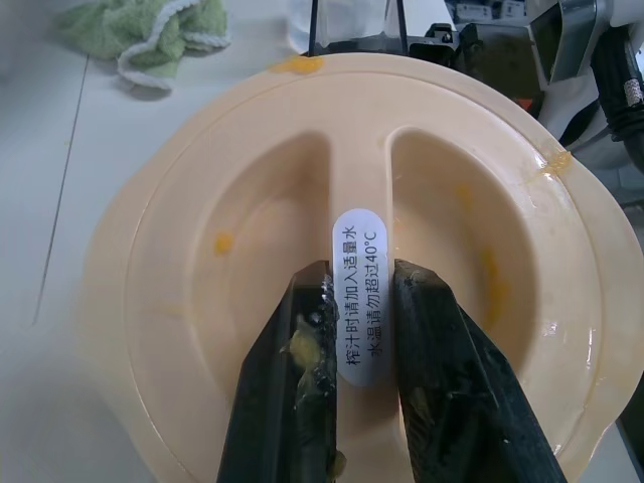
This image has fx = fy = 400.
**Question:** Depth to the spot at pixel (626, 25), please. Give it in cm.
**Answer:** 16.7 centimeters

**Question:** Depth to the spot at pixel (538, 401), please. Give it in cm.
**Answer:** 9.2 centimeters

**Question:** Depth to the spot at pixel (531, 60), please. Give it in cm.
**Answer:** 19.6 centimeters

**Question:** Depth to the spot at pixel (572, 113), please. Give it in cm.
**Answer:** 21.8 centimeters

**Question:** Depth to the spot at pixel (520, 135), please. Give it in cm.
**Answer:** 11.1 centimeters

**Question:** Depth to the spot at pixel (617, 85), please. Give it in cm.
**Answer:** 17.0 centimeters

